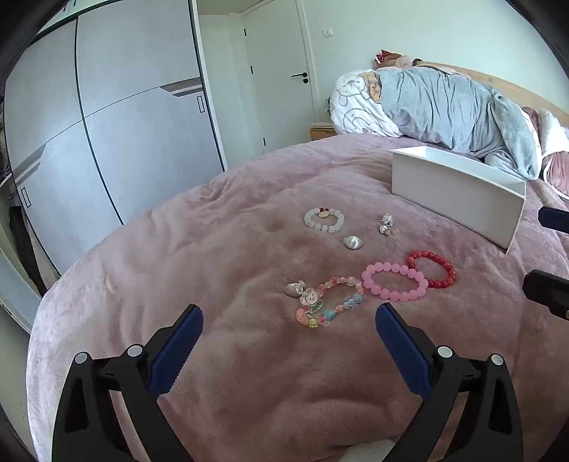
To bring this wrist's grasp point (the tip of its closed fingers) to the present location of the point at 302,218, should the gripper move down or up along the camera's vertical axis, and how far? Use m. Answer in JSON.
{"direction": "up", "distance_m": 0.078}

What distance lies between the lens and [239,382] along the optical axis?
0.161 m

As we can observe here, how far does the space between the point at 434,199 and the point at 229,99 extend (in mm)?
2401

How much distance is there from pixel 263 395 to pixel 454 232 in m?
0.355

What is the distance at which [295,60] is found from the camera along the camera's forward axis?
5.016 feet

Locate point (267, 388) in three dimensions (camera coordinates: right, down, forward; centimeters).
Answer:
(-1.6, 12.2, 15.8)

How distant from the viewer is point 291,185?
44.9 cm

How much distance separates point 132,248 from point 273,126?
2.347m

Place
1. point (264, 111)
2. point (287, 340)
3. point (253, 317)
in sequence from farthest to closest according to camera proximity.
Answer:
point (264, 111)
point (253, 317)
point (287, 340)

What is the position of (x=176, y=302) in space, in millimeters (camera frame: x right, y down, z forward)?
(-129, 68, 228)

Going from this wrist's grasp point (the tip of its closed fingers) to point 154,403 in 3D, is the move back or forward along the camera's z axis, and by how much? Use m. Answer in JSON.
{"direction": "back", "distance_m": 0.090}

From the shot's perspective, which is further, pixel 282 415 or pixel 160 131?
pixel 160 131

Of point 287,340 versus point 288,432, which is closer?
point 288,432

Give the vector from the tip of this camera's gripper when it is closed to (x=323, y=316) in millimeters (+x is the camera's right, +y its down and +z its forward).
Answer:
(37, 37, 79)

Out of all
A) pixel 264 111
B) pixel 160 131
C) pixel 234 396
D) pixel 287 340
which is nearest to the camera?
pixel 234 396

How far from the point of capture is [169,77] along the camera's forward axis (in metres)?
1.024

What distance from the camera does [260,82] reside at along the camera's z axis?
1940mm

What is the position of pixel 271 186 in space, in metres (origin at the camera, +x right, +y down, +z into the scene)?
(-0.031, -0.121, 0.439)

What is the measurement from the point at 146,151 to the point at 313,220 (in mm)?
1409

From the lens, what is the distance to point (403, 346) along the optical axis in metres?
0.079

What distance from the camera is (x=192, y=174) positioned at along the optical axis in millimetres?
1478

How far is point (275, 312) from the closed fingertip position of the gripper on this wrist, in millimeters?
96

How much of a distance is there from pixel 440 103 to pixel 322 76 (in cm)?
127.1

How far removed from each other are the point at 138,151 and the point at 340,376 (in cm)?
158.6

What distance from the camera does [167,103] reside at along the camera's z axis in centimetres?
111.0

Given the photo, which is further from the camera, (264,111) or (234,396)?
(264,111)

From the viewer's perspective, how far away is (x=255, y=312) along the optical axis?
0.221 meters
